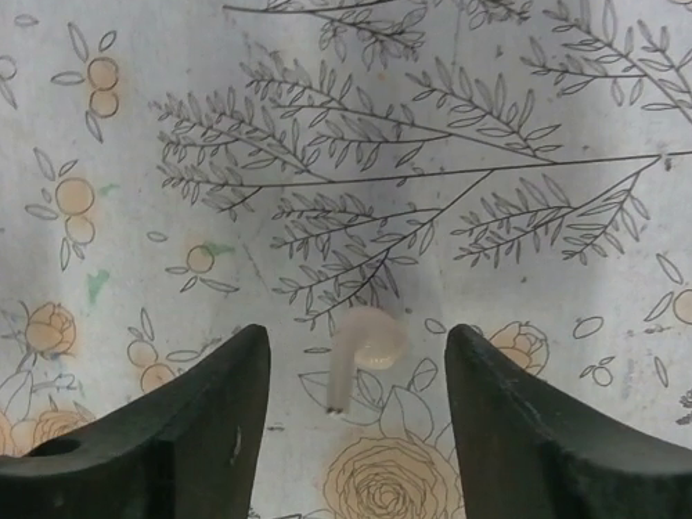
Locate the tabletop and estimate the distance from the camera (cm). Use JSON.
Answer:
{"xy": [543, 39], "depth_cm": 14.4}

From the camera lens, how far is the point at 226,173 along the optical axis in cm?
16.7

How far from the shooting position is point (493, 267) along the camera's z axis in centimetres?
15.6

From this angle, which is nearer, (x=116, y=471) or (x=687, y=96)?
(x=116, y=471)

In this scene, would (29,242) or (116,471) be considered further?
(29,242)

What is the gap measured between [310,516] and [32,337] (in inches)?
4.11

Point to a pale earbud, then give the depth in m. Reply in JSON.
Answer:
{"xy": [372, 339], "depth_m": 0.167}

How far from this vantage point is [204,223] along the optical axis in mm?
172

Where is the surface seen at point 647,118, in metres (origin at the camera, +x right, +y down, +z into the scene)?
(0.073, -0.034, 0.142)

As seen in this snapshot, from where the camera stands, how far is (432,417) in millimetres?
167

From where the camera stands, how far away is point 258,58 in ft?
0.52

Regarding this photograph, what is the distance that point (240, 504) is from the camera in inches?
4.13

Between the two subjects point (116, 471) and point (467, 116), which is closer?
point (116, 471)

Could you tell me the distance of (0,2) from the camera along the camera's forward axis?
17.3cm

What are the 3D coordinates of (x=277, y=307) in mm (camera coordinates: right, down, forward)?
(-19, 14, 171)

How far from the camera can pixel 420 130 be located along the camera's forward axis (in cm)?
15.4

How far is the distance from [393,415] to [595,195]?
0.265 ft

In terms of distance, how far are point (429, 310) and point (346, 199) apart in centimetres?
3.7
